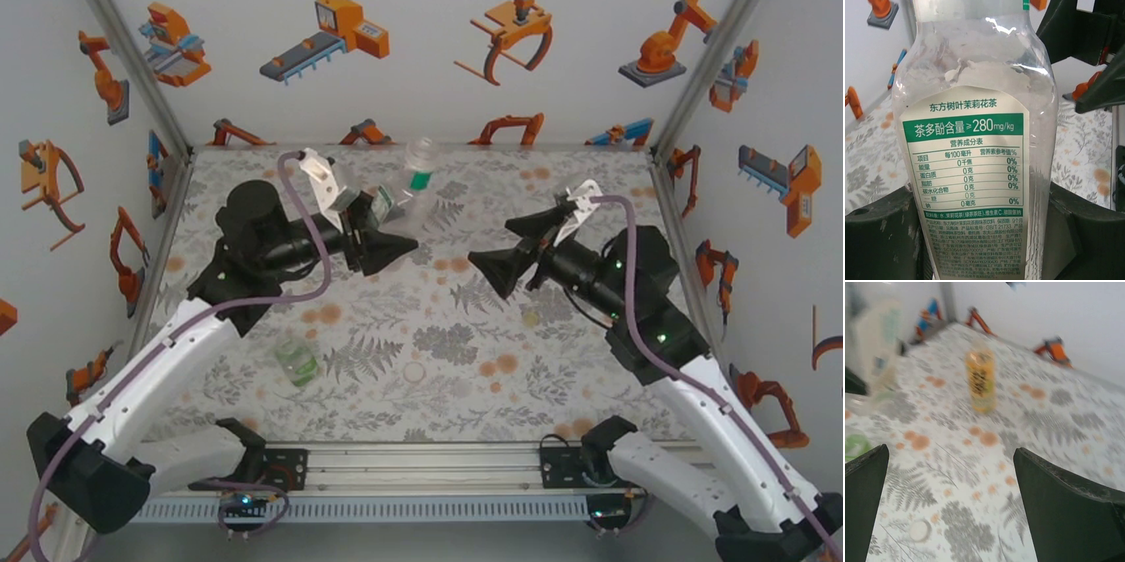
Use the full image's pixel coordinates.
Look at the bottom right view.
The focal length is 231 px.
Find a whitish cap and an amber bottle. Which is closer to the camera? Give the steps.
Whitish cap: pixel (920, 530), depth ≈ 45.5 cm
Amber bottle: pixel (981, 381), depth ≈ 51.3 cm
Comparison: 45.5 < 51.3
Answer: whitish cap
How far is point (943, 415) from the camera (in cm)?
63.4
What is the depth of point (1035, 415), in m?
0.580
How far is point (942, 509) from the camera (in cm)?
47.5
